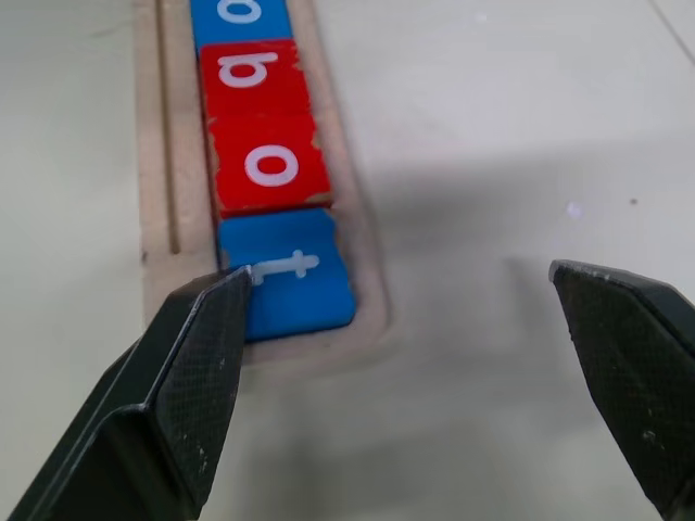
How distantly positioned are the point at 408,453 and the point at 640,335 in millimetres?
60

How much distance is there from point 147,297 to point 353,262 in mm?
54

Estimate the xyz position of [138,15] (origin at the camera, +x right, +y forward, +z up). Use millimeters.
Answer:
(-68, 142, 82)

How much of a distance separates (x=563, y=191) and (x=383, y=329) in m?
0.08

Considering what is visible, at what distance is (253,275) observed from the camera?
107 mm

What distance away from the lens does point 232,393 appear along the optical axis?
84 mm

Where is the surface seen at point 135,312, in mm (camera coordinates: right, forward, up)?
(-51, 104, -13)

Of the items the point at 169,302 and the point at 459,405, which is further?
the point at 459,405

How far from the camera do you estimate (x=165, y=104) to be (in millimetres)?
130

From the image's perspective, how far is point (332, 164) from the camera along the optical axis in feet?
0.43

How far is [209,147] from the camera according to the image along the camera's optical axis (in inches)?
4.90

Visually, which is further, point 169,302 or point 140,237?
point 140,237

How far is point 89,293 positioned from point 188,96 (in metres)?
0.07

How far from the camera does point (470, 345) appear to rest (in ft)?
0.38

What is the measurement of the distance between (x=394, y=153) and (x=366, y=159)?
1.1 cm

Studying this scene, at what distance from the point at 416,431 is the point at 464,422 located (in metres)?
0.01

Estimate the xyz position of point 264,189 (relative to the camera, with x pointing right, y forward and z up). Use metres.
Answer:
(-0.021, 0.115, 0.019)

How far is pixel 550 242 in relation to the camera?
13.7 cm

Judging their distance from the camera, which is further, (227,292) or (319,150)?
(319,150)

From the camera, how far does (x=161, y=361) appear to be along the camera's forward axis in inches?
2.46

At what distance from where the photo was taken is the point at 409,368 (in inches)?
4.42
